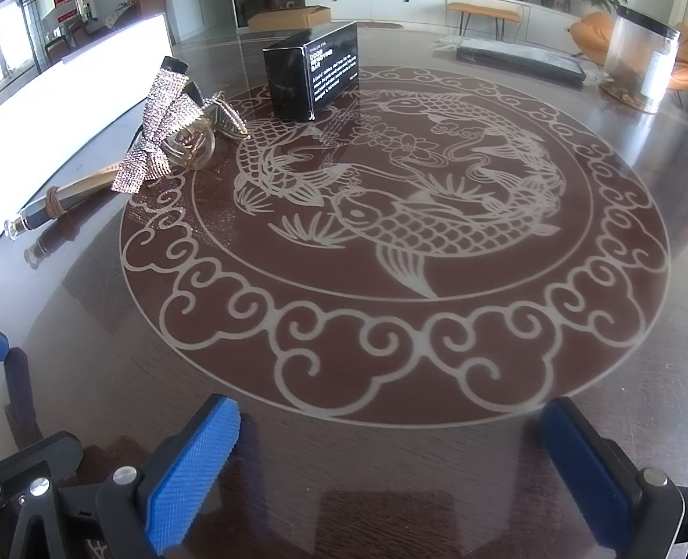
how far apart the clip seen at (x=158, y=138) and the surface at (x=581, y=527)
about 27.1 centimeters

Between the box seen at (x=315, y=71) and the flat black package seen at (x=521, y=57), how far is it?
about 27.2 centimeters

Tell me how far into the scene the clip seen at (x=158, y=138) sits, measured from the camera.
about 18.1 centimeters

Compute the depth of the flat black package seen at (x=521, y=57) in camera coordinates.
about 32.3 centimeters

